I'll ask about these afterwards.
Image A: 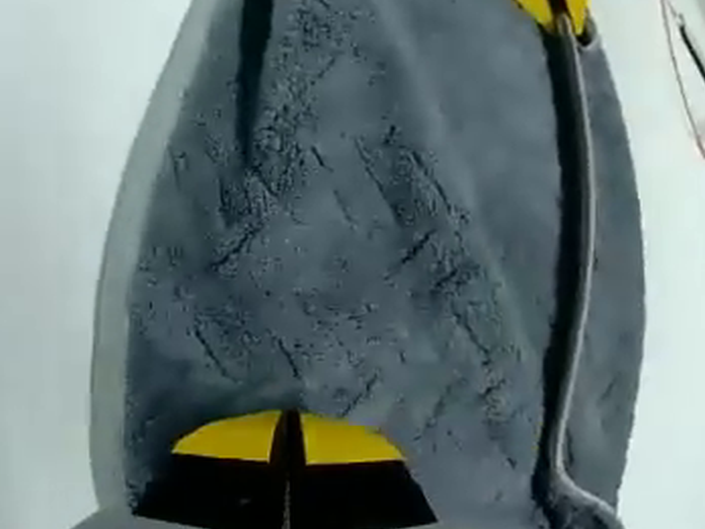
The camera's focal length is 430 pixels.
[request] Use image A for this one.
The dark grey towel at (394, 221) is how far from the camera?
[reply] Its depth is about 0.139 m.
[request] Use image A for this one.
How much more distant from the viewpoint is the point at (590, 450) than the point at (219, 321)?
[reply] Approximately 0.074 m.
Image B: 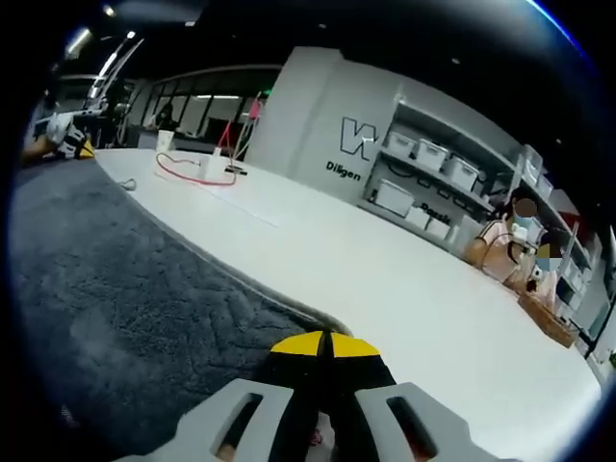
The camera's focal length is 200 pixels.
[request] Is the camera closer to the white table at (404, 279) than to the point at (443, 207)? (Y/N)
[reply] Y
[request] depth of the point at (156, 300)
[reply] 0.085 m.
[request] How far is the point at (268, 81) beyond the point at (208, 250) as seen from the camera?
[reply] Something like 2.616 m.
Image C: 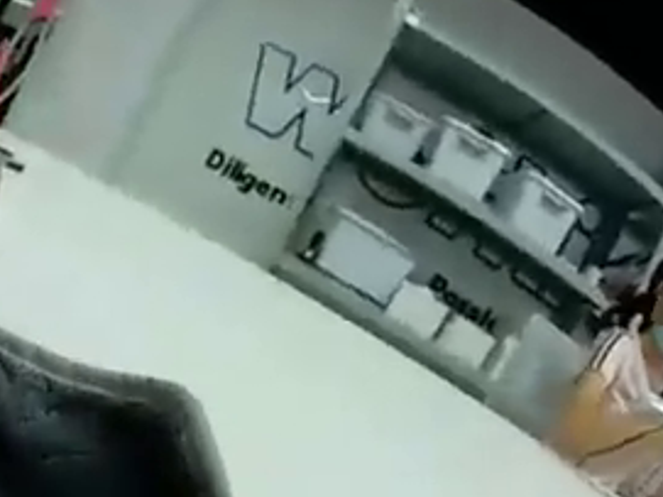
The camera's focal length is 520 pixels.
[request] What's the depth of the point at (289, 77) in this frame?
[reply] I'd estimate 2.567 m.
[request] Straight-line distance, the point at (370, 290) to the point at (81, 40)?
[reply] The distance is about 1.926 m.
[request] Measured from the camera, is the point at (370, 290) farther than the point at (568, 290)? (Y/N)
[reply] N
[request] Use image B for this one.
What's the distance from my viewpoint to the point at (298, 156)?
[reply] Somewhere near 2.477 m.
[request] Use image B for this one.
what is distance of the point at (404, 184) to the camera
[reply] Somewhere near 2.253 m.
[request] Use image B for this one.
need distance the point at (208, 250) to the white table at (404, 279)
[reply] ~0.260 m
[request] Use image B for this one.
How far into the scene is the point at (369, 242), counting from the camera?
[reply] I'd say 0.401 m.
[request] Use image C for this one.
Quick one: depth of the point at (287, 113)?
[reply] Estimated at 2.571 m.
